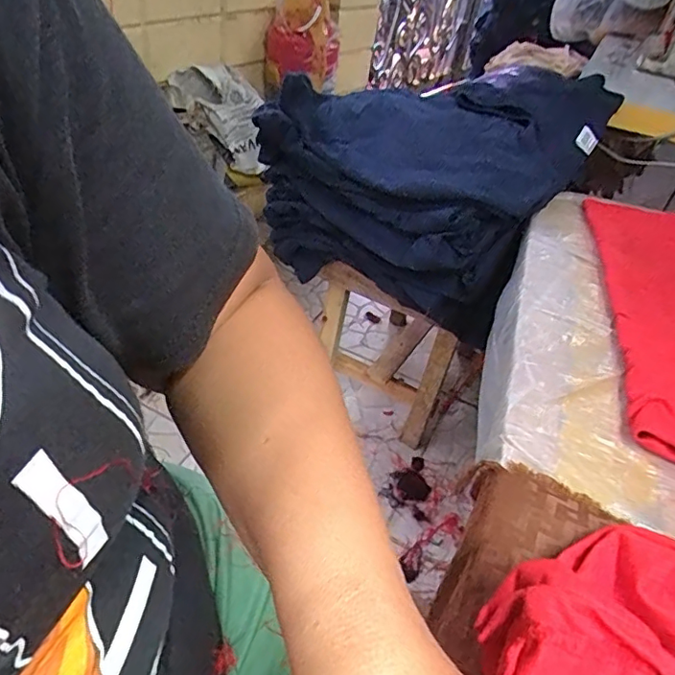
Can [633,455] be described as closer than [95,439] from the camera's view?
No

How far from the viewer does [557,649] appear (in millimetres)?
226

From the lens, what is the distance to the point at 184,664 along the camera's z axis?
0.276m

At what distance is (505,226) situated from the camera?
692mm

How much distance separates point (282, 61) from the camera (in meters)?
1.693

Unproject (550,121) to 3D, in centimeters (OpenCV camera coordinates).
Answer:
(28.5, -28.9, 71.7)

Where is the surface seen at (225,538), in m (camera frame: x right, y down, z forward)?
(-0.083, 0.150, 0.399)

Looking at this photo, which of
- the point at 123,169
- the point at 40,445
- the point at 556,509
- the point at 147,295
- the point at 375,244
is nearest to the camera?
the point at 40,445

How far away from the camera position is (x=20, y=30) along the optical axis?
14.5 centimetres

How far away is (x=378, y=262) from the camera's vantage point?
0.824 meters

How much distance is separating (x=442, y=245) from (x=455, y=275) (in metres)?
0.045

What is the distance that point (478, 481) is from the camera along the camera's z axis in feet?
1.230

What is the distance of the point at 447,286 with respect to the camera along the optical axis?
0.759 meters

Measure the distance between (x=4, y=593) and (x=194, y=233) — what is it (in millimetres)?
138

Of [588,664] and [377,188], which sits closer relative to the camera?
[588,664]

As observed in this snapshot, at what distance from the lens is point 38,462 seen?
0.150 metres

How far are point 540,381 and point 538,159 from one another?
1.278 ft

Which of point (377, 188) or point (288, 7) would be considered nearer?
point (377, 188)

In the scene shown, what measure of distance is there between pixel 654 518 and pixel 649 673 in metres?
0.139

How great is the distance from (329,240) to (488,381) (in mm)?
373

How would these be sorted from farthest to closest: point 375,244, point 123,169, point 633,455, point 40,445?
1. point 375,244
2. point 633,455
3. point 123,169
4. point 40,445

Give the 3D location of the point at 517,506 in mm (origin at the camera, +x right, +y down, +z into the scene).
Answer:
(111, 105, 332)

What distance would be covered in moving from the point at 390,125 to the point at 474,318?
356 mm
